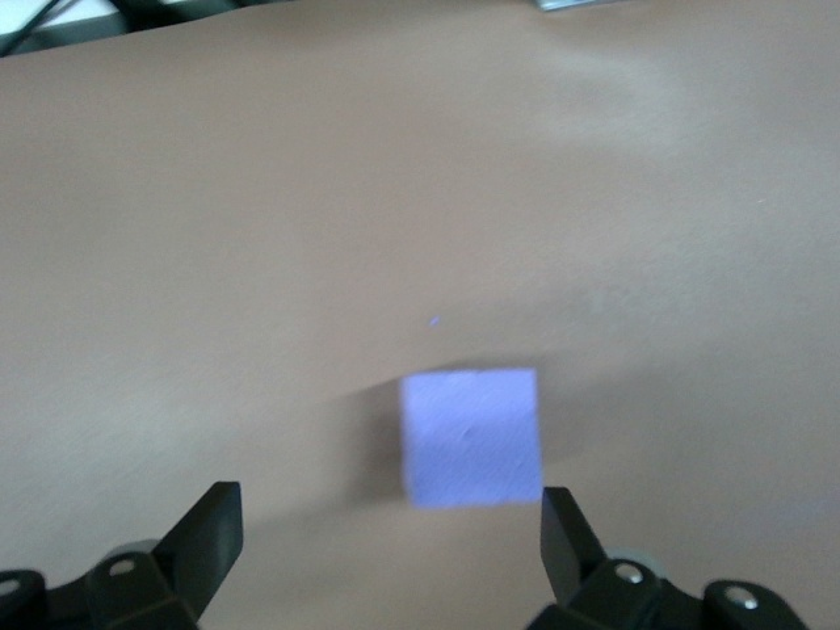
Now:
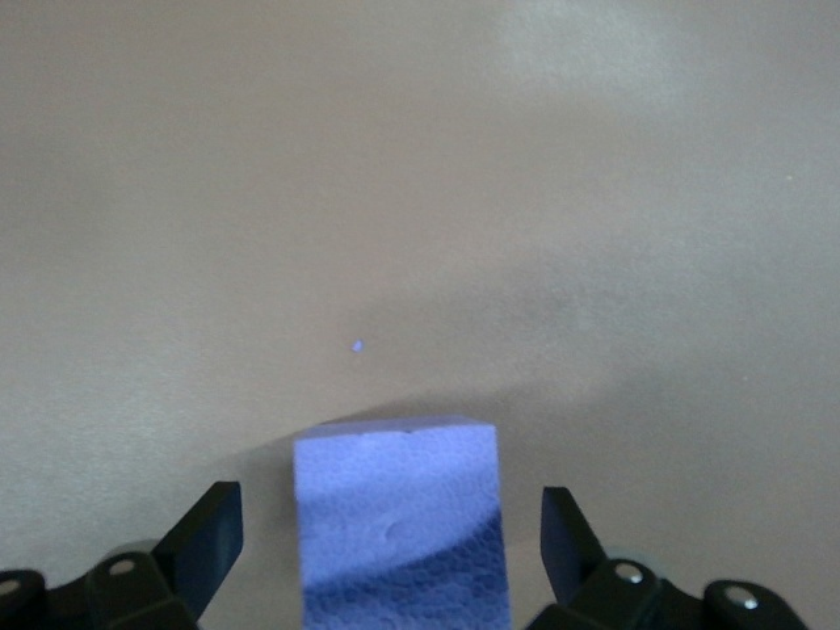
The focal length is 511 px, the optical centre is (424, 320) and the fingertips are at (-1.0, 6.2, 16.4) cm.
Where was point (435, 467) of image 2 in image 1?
[484, 419]
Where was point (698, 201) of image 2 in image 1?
[688, 218]
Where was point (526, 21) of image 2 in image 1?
[561, 82]
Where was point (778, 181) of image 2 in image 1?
[753, 203]
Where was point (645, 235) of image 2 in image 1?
[645, 244]
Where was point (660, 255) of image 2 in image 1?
[657, 259]
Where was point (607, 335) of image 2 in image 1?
[614, 318]
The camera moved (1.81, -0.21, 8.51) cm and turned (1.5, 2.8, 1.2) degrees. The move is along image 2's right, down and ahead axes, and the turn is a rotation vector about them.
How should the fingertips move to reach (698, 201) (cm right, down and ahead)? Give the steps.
Match in image 1: (688, 218)
Lens distortion: small
Corrected for the turn = (688, 218) rotated by (-1.5, -2.8, -1.2) degrees = (654, 229)
Disparity in x = 654 - 698 = -44 px
Pixels from centre = 654 - 424 = 230 px
Depth = (focal length * move right - pixels from centre * move ahead) / disparity = (511 * 1.81 - 230 * 8.51) / (-44) = (924.91 - 1957.3) / (-44) = -1032.39 / (-44) = 23.5 cm
Right of the camera ≈ 12.7 cm
Down from the camera ≈ -5.6 cm
From the fingertips = (right, down, depth) - fingertips = (12.7, -5.6, 23.5) - (-1.0, 6.2, 16.4) = (13.7, -11.8, 7.1) cm
Between the fingers? no
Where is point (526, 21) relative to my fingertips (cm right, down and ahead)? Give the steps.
Match in image 1: (561, 82)
Lens distortion: small
Corrected for the turn = (561, 82) rotated by (-1.5, -2.8, -1.2) degrees = (528, 98)
Disparity in y = 98 - 21 = 77 px
Pixels from centre = 98 - 320 = -222 px
Depth = (focal length * move down - pixels from centre * move ahead) / disparity = (511 * (-0.21) - (-222) * 8.51) / 77 = (-107.31 - (-1889.22)) / 77 = 1781.91 / 77 = 23.1 cm
Right of the camera ≈ 4.7 cm
Down from the camera ≈ -13.7 cm
From the fingertips = (right, down, depth) - fingertips = (4.7, -13.7, 23.1) - (-1.0, 6.2, 16.4) = (5.7, -19.9, 6.7) cm
Between the fingers? no
